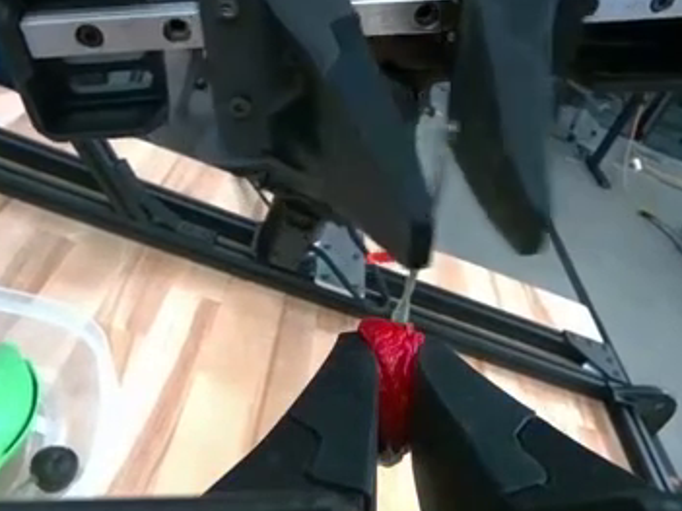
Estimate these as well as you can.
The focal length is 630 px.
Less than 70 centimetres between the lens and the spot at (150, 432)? Yes
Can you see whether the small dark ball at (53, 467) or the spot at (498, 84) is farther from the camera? For the small dark ball at (53, 467) versus the spot at (498, 84), the deeper object is the small dark ball at (53, 467).
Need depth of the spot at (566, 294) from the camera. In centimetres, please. The estimated depth of the spot at (566, 294) from the camera is 284.1 centimetres.
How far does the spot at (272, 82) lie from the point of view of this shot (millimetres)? The spot at (272, 82) lies at roughly 136 millimetres from the camera.
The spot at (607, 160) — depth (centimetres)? The depth of the spot at (607, 160) is 481.8 centimetres.
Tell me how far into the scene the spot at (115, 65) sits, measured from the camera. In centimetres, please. The estimated depth of the spot at (115, 65) from the camera is 16.5 centimetres.
